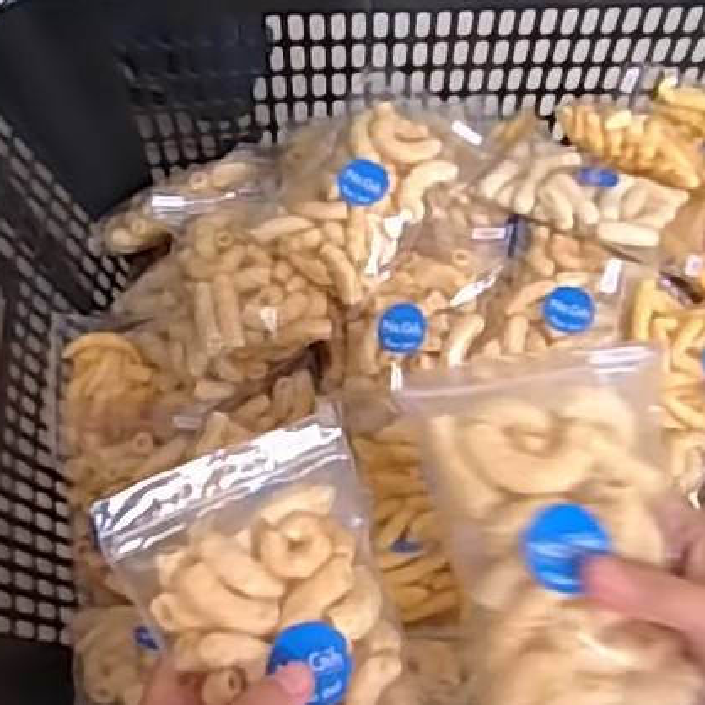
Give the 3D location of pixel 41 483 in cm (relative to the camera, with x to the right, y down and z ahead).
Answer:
(-18.5, 7.7, 64.0)

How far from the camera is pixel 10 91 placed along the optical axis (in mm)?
615

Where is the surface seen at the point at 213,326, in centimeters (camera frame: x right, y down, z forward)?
(-8.2, -1.6, 62.6)

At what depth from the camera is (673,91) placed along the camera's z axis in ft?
2.27

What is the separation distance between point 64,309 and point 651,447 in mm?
435

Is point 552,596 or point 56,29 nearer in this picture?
point 552,596

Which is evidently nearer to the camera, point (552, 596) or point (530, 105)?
point (552, 596)

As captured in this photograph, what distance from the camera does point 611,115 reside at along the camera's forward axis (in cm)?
65.6

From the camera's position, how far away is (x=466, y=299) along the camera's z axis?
628 mm

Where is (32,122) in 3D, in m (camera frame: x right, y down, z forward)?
(-0.195, -0.141, 0.645)

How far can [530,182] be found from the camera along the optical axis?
2.093 ft

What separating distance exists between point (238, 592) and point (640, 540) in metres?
0.14

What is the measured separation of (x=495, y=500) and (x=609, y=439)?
5.0 centimetres

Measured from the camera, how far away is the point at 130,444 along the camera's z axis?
0.67 m

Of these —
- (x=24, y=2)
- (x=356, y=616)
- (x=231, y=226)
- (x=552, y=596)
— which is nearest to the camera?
(x=552, y=596)

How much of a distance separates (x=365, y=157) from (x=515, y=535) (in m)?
0.35

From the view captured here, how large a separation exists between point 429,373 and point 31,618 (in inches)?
10.21

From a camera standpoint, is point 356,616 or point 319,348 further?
point 319,348

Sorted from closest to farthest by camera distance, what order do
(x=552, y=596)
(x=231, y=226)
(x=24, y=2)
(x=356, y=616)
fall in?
(x=552, y=596), (x=356, y=616), (x=24, y=2), (x=231, y=226)

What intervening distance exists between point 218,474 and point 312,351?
273 mm

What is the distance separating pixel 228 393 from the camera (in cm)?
65.5

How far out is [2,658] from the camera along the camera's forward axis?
29.40 inches

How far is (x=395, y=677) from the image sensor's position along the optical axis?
0.39 meters
